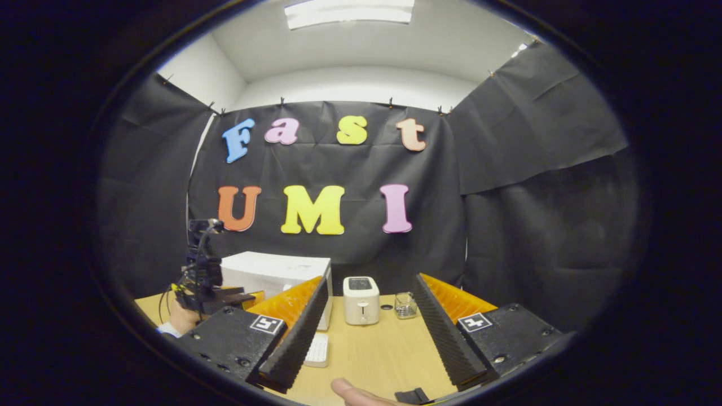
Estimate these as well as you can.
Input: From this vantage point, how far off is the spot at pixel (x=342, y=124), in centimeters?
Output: About 108.7 centimeters.
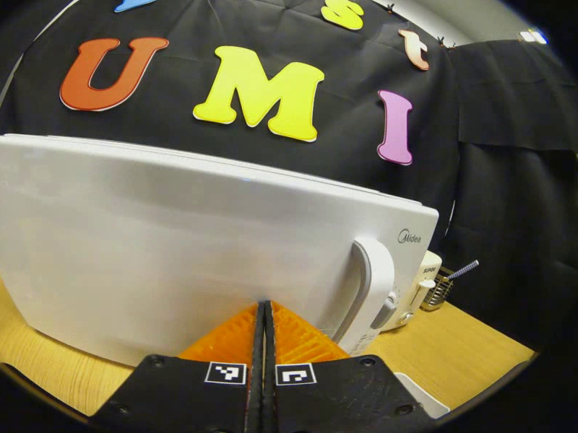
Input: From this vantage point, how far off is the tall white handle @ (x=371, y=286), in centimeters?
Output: About 12.5 centimeters.
